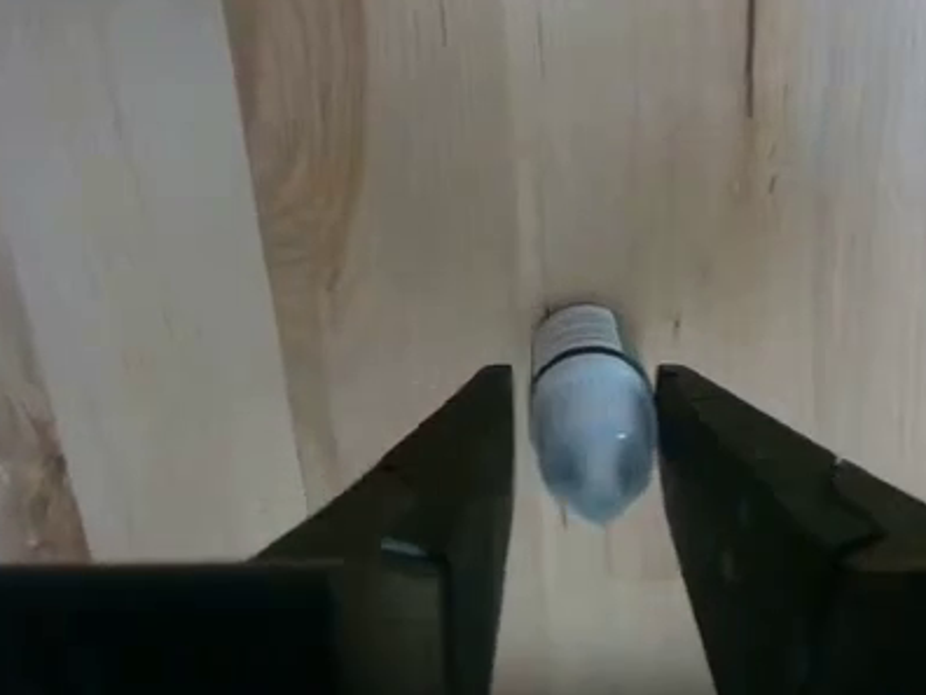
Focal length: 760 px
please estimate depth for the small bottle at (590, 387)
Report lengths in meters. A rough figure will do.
0.10 m
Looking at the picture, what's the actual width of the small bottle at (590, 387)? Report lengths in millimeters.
17 mm
